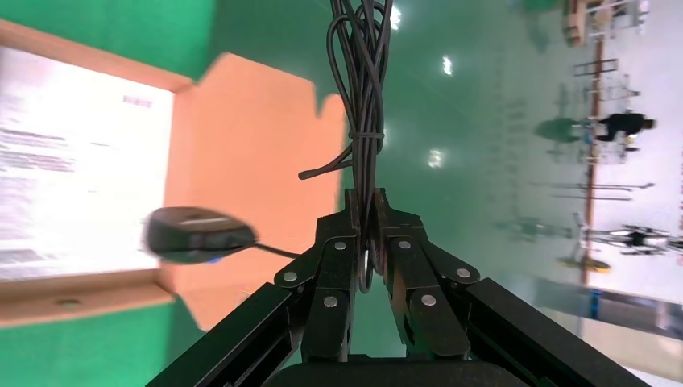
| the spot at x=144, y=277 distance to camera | 0.40 meters |
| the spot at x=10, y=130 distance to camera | 0.32 meters |
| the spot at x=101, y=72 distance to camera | 0.36 meters |
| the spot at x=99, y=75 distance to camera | 0.36 meters |
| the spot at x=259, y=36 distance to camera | 0.51 meters |
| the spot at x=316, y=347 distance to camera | 0.08 meters |
